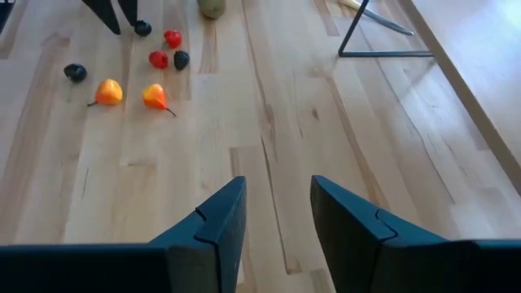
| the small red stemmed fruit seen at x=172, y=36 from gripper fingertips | 37.4 centimeters |
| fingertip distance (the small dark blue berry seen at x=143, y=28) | 40.6 centimeters |
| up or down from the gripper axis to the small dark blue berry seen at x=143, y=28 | up |
